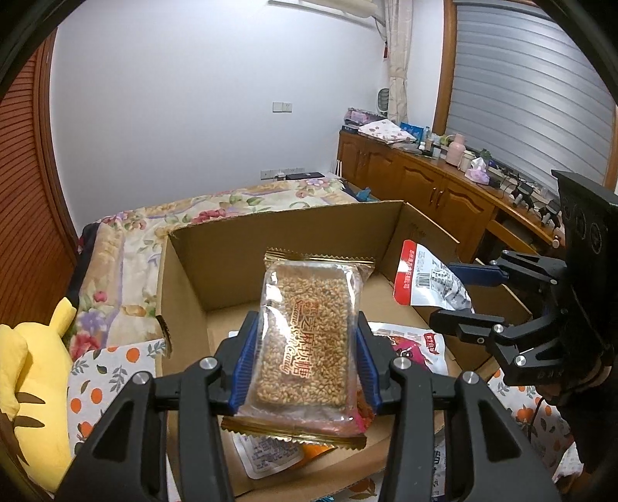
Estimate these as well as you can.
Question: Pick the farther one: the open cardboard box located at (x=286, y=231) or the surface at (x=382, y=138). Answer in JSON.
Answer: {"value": "surface at (x=382, y=138)"}

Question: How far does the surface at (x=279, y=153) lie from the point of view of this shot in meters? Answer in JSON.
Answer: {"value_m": 1.91}

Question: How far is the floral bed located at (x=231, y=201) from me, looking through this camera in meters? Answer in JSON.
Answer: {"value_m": 1.12}

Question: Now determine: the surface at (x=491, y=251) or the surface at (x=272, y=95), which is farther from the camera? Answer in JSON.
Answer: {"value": "surface at (x=272, y=95)"}

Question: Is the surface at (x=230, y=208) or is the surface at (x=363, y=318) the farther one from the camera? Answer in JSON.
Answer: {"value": "surface at (x=230, y=208)"}

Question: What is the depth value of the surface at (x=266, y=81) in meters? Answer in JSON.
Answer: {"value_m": 1.46}

